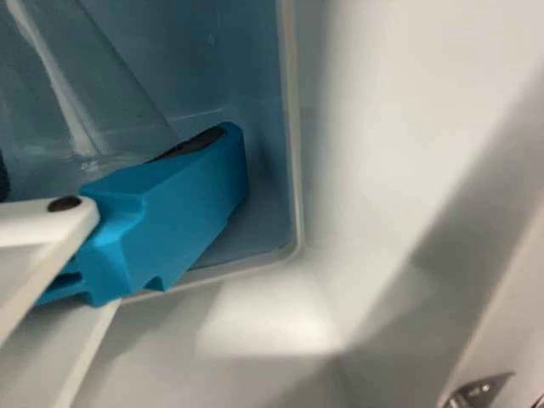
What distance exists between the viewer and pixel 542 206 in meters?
0.039

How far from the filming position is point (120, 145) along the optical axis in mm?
176

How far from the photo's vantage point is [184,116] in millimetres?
179
